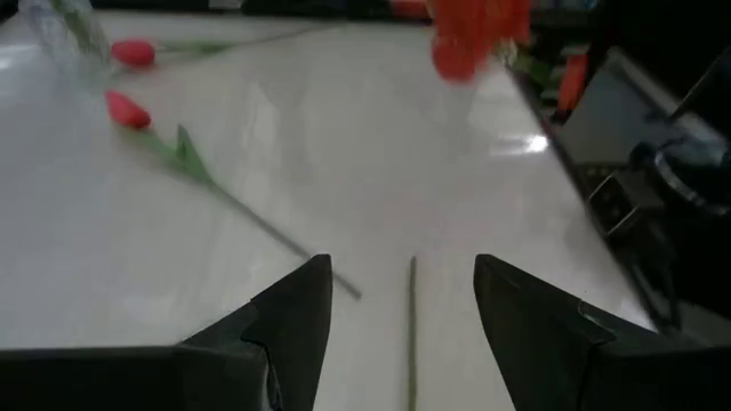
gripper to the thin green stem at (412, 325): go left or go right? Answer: Right.
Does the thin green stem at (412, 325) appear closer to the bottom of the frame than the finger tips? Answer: Yes.
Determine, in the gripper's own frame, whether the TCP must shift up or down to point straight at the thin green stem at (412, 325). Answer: Down.
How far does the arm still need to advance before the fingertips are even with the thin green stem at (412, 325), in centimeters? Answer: 12.9 centimeters.
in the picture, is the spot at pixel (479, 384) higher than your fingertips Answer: No.
